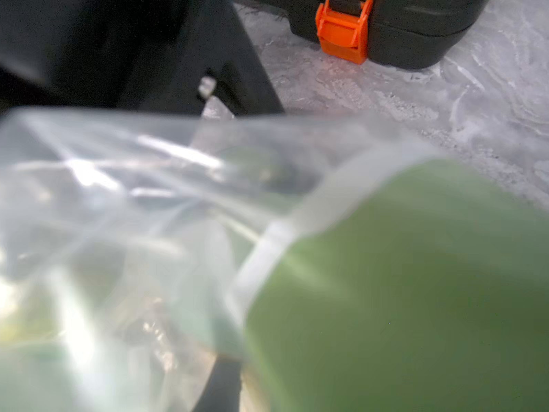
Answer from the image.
Which one's nearer, the point at (284, 343) or the point at (443, 106)?
point at (284, 343)

distance from camera to the point at (313, 20), in millimetres? Number only.
191

How far does the point at (321, 102) lie from the point of view of this shot, in millimetres? Number only.
196

Need depth of the point at (464, 95) from the camera. I need it in millimetres. Number only.
178

quick q: the point at (315, 23) under 250 mm from the cam? Reply YES or NO.
YES

